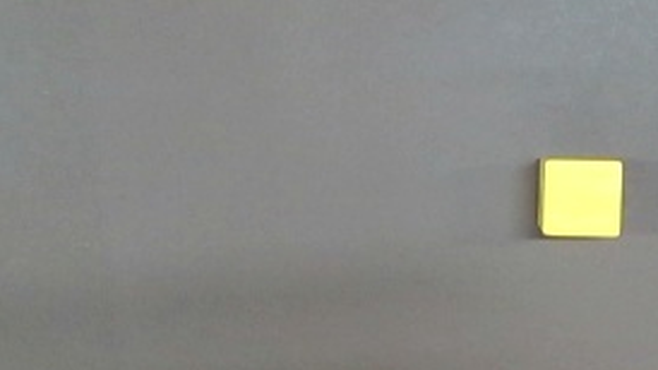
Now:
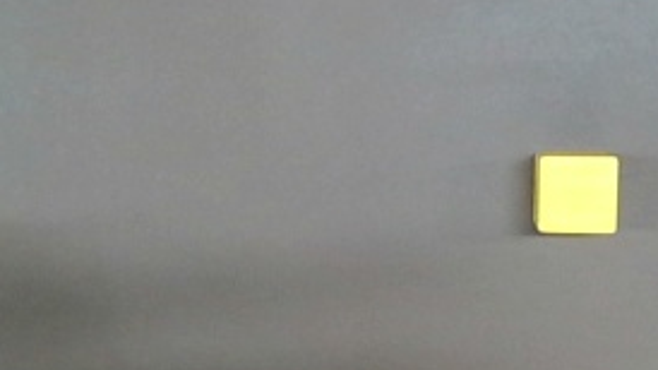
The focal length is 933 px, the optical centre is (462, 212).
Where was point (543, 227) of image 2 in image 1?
[548, 230]
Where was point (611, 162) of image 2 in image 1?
[615, 166]
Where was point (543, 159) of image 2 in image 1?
[548, 163]
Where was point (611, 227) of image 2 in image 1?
[614, 230]
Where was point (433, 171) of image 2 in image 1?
[439, 174]
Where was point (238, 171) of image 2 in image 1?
[246, 173]
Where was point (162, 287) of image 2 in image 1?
[168, 287]
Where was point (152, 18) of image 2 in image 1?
[162, 20]
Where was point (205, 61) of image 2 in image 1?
[214, 63]
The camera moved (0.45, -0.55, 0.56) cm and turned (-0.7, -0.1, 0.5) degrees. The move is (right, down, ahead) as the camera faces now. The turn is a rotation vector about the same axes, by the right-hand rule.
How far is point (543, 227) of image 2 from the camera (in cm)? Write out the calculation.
Match in image 1: (548, 230)
Lens distortion: small
Corrected for the turn = (548, 230) rotated by (0.7, 0.1, -0.5) degrees = (550, 218)
Parallax in y = 218 - 227 = -9 px, too small to triangulate
Depth: about 61.3 cm
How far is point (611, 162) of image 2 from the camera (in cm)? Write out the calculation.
Match in image 1: (615, 166)
Lens distortion: small
Corrected for the turn = (615, 166) rotated by (0.7, 0.1, -0.5) degrees = (616, 153)
Parallax in y = 153 - 162 = -9 px, too small to triangulate
Depth: about 60.8 cm
